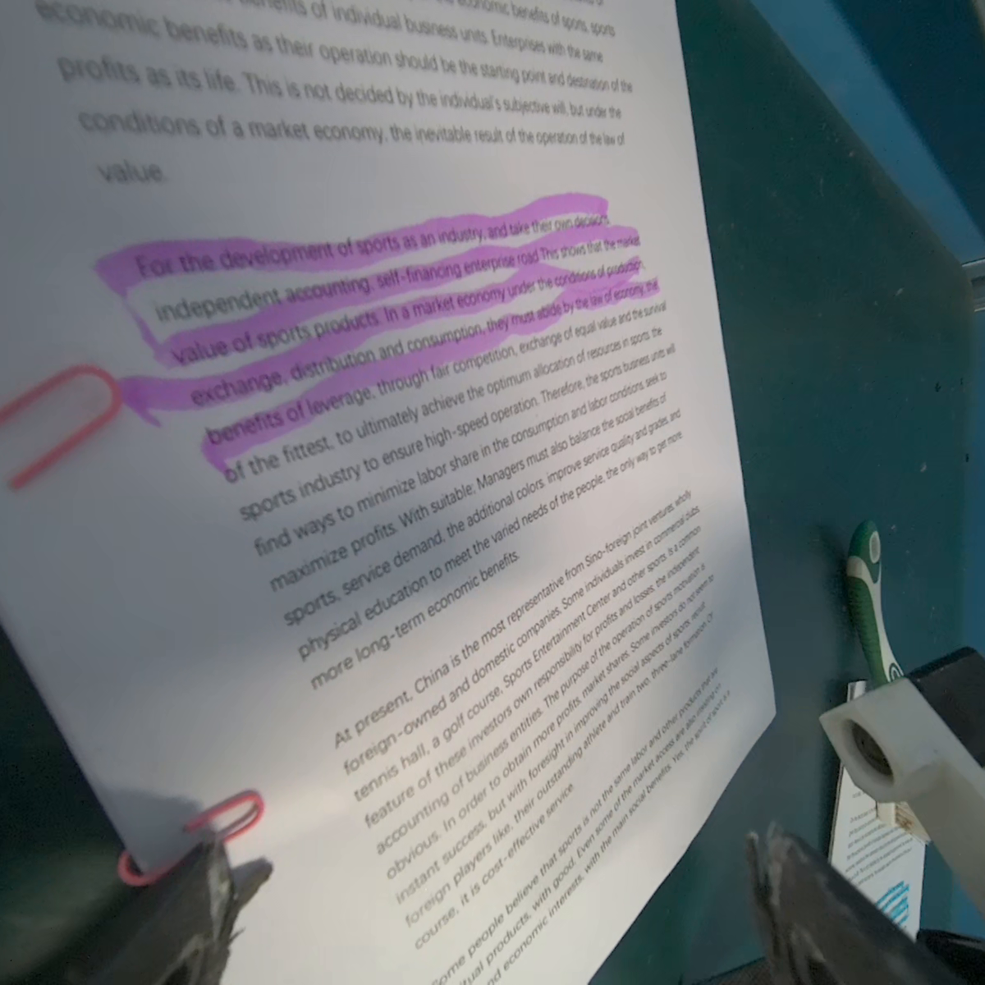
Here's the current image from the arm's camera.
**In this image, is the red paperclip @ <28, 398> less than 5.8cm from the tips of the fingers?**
no

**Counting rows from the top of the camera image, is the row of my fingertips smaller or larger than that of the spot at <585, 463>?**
larger

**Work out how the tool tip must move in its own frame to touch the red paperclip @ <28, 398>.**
6.8cm left, 6.9cm up, 1.7cm forward

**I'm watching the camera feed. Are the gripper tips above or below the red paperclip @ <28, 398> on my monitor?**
below

